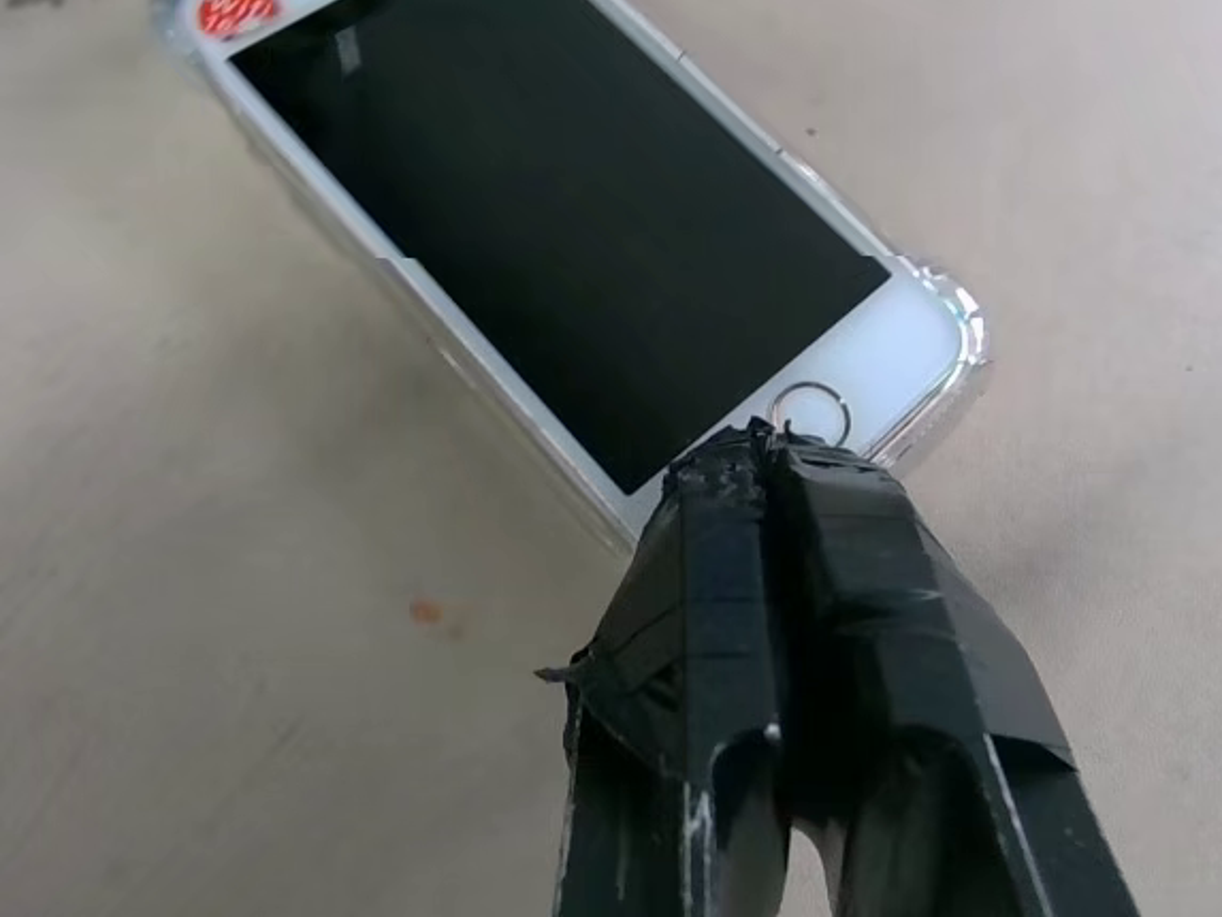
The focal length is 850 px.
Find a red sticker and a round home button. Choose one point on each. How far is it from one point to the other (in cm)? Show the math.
Red sticker: pixel (239, 5), depth: about 12.9 cm
Round home button: pixel (813, 406), depth: about 11.1 cm
Difference across the image: about 10.6 cm
Depth difference = 12.9 - 11.1 = 1.8 cm
Straight-line distance = sqrt(difference across the image^2 + depth difference^2) = sqrt(10.6^2 + 1.8^2) = 10.8 cm
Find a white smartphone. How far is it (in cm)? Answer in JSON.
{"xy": [736, 308], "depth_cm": 11.5}
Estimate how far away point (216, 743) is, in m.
0.104
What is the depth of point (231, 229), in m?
0.128
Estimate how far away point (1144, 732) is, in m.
0.110
